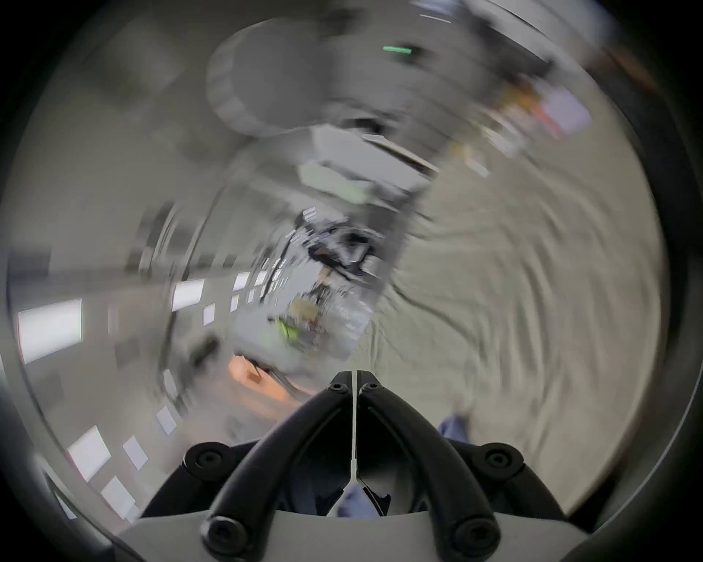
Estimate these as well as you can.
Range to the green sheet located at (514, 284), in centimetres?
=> about 35.6 centimetres
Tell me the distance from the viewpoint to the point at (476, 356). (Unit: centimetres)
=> about 36.5 centimetres
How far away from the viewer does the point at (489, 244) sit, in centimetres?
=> about 49.0 centimetres
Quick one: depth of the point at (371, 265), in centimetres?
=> about 361.5 centimetres
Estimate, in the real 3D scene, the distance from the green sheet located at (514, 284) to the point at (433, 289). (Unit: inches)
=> about 12.6 inches
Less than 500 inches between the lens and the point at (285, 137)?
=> yes
